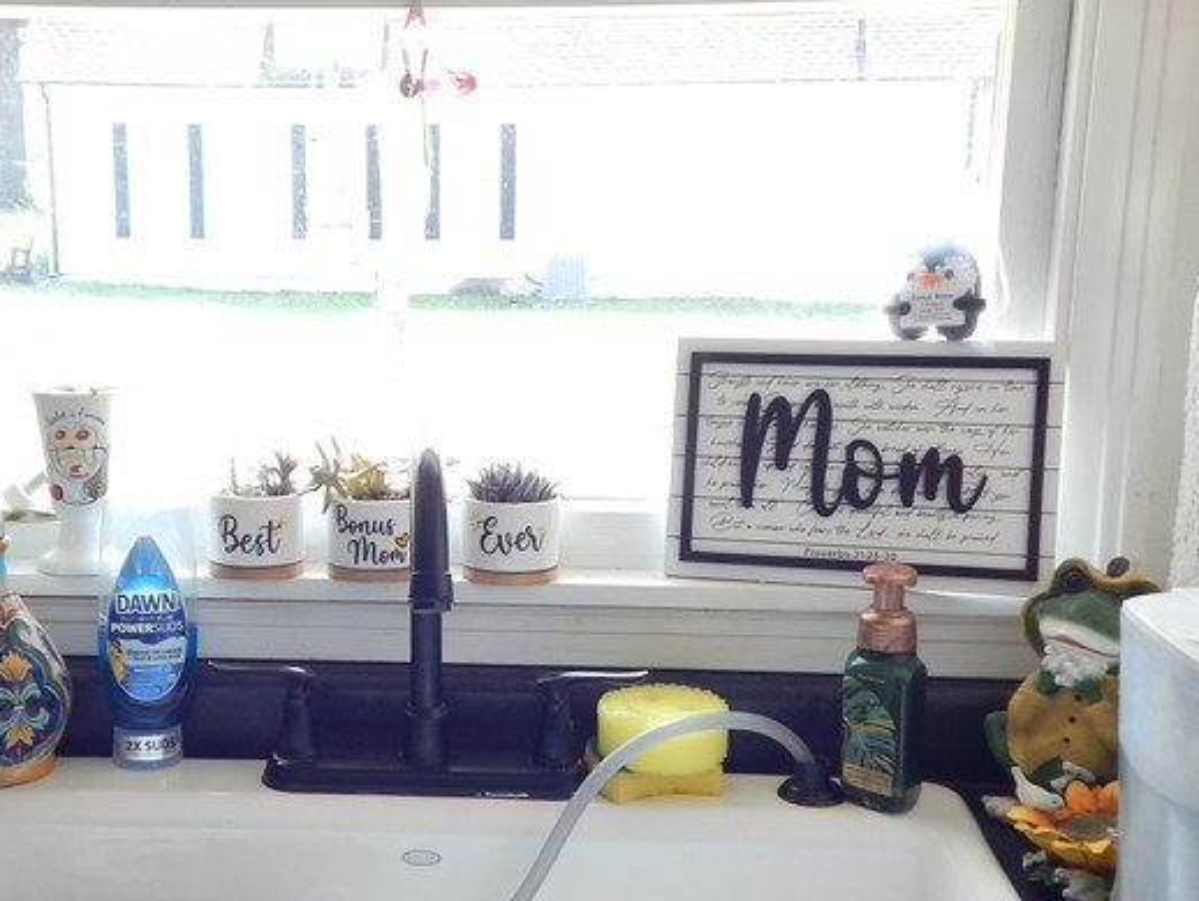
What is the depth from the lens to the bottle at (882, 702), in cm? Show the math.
Edges: (891, 561), (876, 811)
True size across the view ≈ 19.5 cm
Size in pixels = √((891 - 876)² + (811 - 561)²) = 250 px
Focal length ≈ 1570 px
Distance from the camera = focal length × true size / size in pixels = 1570 × 19.5 / 250 = 122.5 cm
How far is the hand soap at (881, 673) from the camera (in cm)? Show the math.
Edges: (892, 561), (875, 811)
True size across the view ≈ 19.5 cm
Size in pixels = √((892 - 875)² + (811 - 561)²) = 251 px
Distance from the camera = focal length × true size / size in pixels = 1570 × 19.5 / 251 = 122.0 cm
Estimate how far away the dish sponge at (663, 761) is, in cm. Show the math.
Edges: (584, 755), (726, 755)
True size across the view ≈ 11.6 cm
Size in pixels = 726 - 584 = 142 px
Distance from the camera = focal length × true size / size in pixels = 1570 × 11.6 / 142 = 128.3 cm
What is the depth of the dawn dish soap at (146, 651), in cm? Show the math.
Edges: (146, 532), (146, 769)
True size across the view ≈ 20.0 cm
Size in pixels = 769 - 532 = 237 px
Distance from the camera = focal length × true size / size in pixels = 1570 × 20.0 / 237 = 132.5 cm
